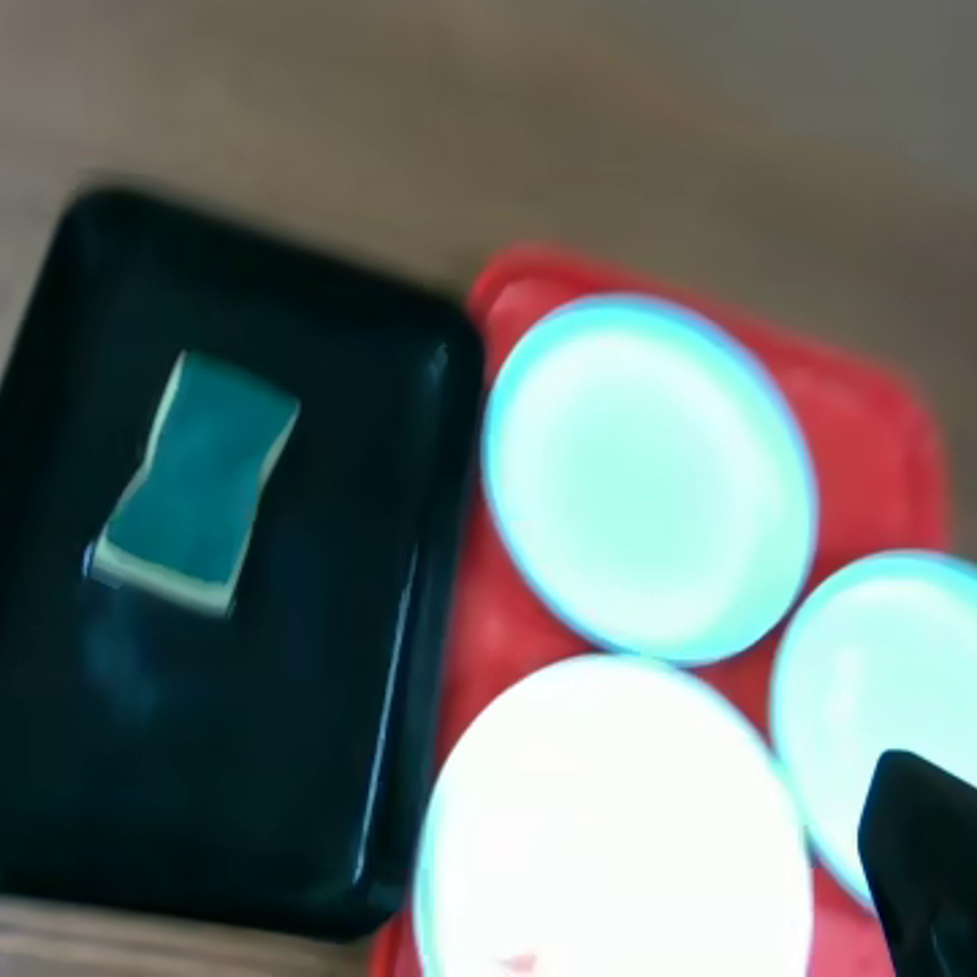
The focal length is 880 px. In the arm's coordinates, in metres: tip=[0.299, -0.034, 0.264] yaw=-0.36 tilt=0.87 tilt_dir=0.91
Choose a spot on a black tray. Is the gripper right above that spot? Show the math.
Black tray: pixel (191, 747)
Going straight down, the gripper lands at: (181, 816)
Gap right in the picture: about 0.001 m
Gap up in the picture: about 0.025 m
Picture right, in the arm's axes = (cos(yaw), sin(yaw)) = (cos(-0.36), sin(-0.36)) = (0.936, -0.352)
Picture up, in the arm's axes = (-sin(yaw), cos(yaw)) = (0.352, 0.936)
Move = gap right * picture right + gap up * picture up = 0.001 * (0.936, -0.352) + 0.025 * (0.352, 0.936) = (0.010, 0.023) m
Goal = tip + move = (0.299, -0.034) + (0.010, 0.023) = (0.309, -0.011) m
Distance to move = sqrt(0.010^2 + 0.023^2) = 0.025 m
Lined up (within 0.02 m)? 0.025 >= 0.02, so no
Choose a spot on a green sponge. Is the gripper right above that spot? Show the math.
Green sponge: pixel (172, 541)
Going straight down, the gripper lands at: (181, 816)
Gap right in the picture: about -0.016 m
Gap up in the picture: about 0.097 m
Picture right, in the arm's axes = (cos(yaw), sin(yaw)) = (cos(-0.36), sin(-0.36)) = (0.936, -0.352)
Picture up, in the arm's axes = (-sin(yaw), cos(yaw)) = (0.352, 0.936)
Move = gap right * picture right + gap up * picture up = -0.016 * (0.936, -0.352) + 0.097 * (0.352, 0.936) = (0.019, 0.096) m
Goal = tip + move = (0.299, -0.034) + (0.019, 0.096) = (0.318, 0.062) m
Distance to move = sqrt(0.019^2 + 0.096^2) = 0.098 m
Lined up (within 0.02 m)? 0.098 >= 0.02, so no
